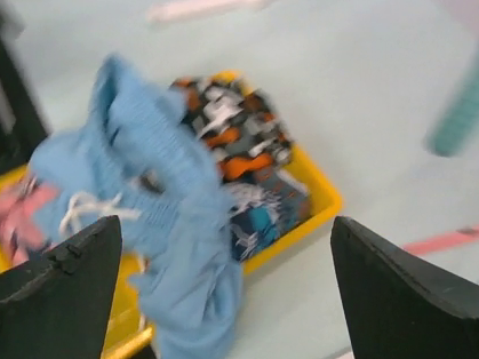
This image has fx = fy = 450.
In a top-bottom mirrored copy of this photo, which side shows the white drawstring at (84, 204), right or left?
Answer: Left
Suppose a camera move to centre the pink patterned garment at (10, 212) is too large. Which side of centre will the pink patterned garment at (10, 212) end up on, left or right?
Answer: Right
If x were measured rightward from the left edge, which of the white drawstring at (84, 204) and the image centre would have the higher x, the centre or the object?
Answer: The centre
